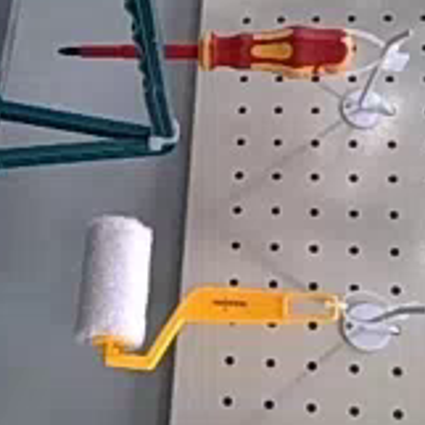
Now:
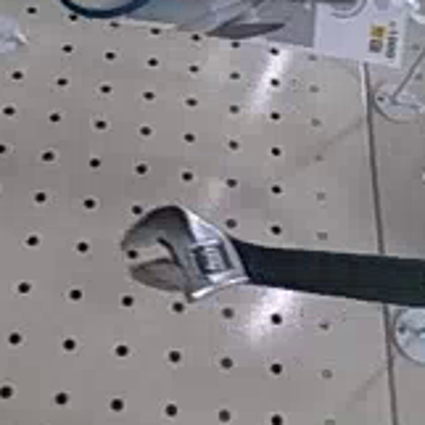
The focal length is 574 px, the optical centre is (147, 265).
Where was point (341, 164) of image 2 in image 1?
out of view
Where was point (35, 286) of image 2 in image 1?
out of view
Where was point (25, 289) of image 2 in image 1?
out of view
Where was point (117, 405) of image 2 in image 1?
out of view
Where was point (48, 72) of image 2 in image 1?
[418, 138]
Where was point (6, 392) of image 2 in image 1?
out of view
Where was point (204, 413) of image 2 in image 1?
out of view
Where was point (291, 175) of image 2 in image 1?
out of view
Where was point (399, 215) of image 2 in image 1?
out of view
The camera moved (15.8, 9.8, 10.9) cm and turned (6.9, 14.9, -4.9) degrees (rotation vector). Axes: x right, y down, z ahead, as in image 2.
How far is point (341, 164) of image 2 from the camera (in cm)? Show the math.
Same point in image 1: out of view, so can't triangulate
Depth by eye ≈ 38.0 cm
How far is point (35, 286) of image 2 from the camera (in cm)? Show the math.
Same point in image 1: out of view, so can't triangulate
Depth by eye ≈ 31.8 cm
